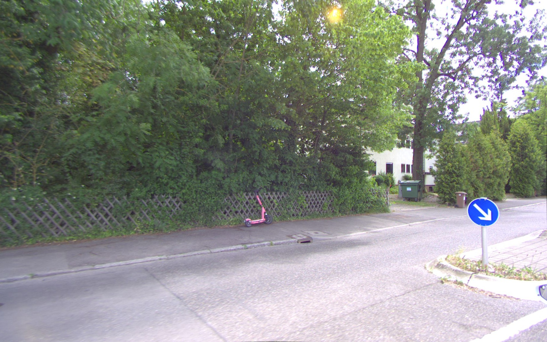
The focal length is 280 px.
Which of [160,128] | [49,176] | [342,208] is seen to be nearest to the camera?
[49,176]

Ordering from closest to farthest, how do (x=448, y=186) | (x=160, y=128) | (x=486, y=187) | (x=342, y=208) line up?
(x=160, y=128)
(x=342, y=208)
(x=448, y=186)
(x=486, y=187)

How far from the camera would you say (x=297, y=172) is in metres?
13.0

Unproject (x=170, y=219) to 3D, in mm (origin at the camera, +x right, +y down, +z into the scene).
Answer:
(-3038, 1288, 8139)

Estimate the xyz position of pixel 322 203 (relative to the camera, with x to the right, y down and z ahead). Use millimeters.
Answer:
(1933, 1178, 11457)

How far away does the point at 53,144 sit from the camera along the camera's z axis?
7.22 meters

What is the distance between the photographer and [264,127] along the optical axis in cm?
1061

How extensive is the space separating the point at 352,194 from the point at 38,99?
11280mm

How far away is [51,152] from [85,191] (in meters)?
1.53

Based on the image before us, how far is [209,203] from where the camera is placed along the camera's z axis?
873cm

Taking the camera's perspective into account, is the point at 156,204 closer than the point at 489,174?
Yes

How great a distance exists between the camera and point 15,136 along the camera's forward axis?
7.12 meters

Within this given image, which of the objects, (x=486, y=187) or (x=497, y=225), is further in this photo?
(x=486, y=187)

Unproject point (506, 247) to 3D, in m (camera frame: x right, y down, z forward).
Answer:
(4.97, 1.54, 6.04)

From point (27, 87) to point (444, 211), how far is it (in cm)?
1653

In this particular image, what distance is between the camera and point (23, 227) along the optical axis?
6.29 metres

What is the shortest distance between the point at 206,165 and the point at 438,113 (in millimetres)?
17618

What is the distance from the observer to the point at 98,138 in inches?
265

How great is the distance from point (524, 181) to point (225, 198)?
30720 millimetres

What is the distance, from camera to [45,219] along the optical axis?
6530 mm

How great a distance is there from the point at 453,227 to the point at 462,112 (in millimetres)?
17130

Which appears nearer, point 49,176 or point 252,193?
point 49,176

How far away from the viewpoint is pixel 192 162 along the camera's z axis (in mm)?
9061
